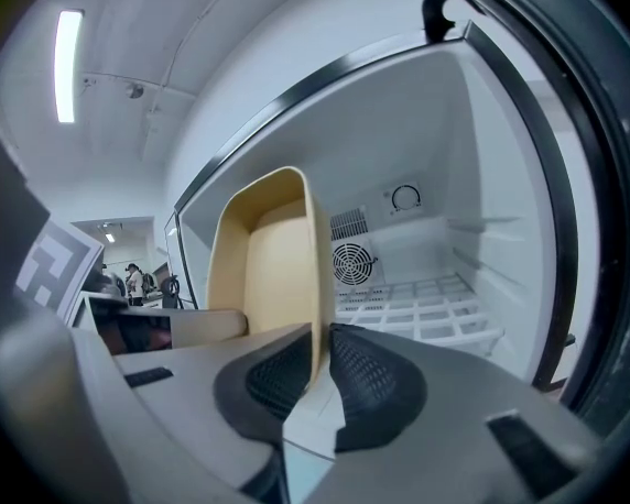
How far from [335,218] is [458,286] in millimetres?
230

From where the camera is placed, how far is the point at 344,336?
0.289 feet

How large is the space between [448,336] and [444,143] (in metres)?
0.186

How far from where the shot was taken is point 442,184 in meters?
0.180

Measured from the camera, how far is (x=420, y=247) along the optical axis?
0.240 meters

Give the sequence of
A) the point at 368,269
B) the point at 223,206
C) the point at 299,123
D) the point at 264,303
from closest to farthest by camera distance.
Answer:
the point at 299,123 < the point at 264,303 < the point at 223,206 < the point at 368,269

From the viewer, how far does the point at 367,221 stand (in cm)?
28.0

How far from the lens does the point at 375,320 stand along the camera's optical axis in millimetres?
173

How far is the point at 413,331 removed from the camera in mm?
130

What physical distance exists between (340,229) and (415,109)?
23.1cm

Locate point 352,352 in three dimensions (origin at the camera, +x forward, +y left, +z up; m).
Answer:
(0.080, -0.020, -0.054)

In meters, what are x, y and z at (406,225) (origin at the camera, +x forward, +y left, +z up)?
(0.246, -0.150, 0.043)

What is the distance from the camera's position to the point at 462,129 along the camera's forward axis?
7.8 cm

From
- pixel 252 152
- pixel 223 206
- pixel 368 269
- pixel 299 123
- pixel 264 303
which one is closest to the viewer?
pixel 299 123

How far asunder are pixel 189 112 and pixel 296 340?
2.591m

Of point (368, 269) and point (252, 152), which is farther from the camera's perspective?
point (368, 269)

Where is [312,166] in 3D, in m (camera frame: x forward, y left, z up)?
(0.170, 0.004, 0.094)

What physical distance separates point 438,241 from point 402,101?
0.700 ft

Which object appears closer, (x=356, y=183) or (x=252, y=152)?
(x=252, y=152)

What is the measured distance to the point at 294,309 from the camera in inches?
5.46

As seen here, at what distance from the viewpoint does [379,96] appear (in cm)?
8.0

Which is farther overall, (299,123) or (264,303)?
(264,303)

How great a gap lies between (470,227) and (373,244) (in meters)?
0.165
